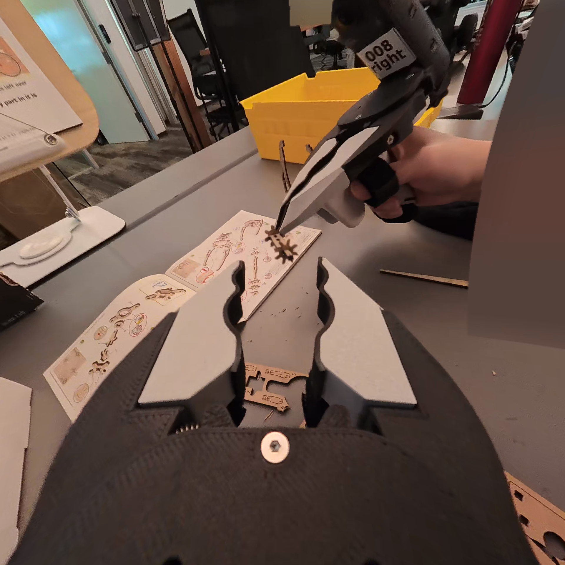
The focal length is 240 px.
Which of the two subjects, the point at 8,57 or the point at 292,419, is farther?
the point at 8,57

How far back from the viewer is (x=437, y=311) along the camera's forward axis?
208 millimetres

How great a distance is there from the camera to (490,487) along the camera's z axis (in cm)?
4.8

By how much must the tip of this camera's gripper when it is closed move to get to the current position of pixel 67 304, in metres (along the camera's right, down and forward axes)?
(-0.265, 0.042, 0.139)

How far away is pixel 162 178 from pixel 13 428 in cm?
48.4

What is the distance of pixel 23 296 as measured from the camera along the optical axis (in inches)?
11.02

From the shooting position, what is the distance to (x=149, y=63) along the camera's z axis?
11.486 feet

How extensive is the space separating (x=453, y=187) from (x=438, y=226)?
0.080 m

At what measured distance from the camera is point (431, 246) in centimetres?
26.0

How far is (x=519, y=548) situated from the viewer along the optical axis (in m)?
0.041

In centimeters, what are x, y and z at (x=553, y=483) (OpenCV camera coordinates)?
(14.7, 11.0, 12.9)

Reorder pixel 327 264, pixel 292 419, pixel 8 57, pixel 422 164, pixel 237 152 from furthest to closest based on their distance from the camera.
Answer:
pixel 237 152
pixel 8 57
pixel 422 164
pixel 292 419
pixel 327 264

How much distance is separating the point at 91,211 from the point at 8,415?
1.294ft

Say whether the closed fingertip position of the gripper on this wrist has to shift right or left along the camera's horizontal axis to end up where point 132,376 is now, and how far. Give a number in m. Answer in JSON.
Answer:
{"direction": "left", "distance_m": 0.043}

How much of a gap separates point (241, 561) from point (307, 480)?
0.015 metres

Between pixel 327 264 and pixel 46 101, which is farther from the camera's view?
pixel 46 101

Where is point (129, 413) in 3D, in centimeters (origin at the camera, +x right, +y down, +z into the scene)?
(-3.9, 3.3, 6.0)

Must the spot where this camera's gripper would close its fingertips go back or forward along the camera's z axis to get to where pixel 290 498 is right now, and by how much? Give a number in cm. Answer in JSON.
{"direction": "back", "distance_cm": 11.0}

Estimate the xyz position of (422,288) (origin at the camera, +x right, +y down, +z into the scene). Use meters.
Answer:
(0.133, 0.006, 0.226)

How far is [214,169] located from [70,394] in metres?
0.459

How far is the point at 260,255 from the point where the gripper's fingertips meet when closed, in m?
0.145

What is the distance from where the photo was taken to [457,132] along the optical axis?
43.8 centimetres

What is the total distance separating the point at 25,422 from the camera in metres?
0.197

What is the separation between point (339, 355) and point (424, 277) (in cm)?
19.7

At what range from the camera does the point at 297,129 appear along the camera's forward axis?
40.3 cm

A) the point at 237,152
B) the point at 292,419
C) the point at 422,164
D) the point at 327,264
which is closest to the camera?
the point at 327,264

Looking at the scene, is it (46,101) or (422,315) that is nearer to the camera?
(422,315)
